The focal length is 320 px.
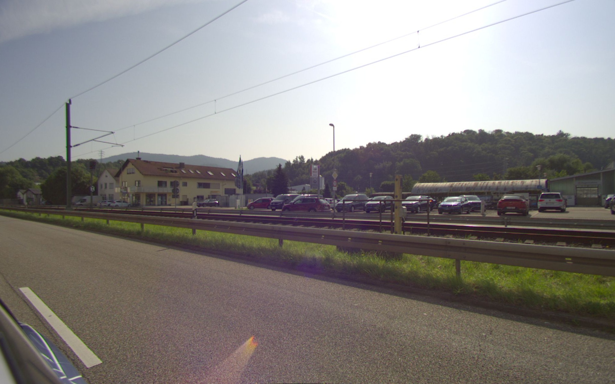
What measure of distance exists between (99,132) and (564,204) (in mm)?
40522

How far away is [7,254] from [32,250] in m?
0.63

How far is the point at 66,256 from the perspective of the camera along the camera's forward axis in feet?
27.8

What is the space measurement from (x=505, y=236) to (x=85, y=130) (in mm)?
32333

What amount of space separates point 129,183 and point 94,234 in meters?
61.2

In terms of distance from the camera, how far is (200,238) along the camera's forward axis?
31.4 feet

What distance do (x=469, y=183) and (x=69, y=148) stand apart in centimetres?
6917

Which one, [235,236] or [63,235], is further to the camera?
[63,235]

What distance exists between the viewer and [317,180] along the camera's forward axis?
34863mm

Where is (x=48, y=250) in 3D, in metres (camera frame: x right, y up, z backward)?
(-7.54, -1.73, -9.48)

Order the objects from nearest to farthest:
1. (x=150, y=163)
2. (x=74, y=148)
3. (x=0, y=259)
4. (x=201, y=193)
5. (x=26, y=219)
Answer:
(x=0, y=259) → (x=26, y=219) → (x=74, y=148) → (x=150, y=163) → (x=201, y=193)

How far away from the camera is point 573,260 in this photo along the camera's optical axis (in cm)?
399

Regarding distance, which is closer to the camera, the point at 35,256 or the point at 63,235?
the point at 35,256

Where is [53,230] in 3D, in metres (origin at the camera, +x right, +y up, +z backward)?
(-12.59, -1.96, -16.11)

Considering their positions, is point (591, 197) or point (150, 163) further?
point (150, 163)

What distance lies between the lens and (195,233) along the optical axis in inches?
449

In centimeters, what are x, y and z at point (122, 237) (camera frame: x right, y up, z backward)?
(-694, -176, -1230)

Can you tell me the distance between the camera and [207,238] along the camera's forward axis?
30.4ft

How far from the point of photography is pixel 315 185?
1361 inches

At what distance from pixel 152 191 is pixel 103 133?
3984cm

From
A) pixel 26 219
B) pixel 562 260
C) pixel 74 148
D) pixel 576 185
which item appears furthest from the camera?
pixel 576 185

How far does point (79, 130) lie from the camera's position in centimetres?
2803

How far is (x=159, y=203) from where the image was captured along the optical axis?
68214 mm
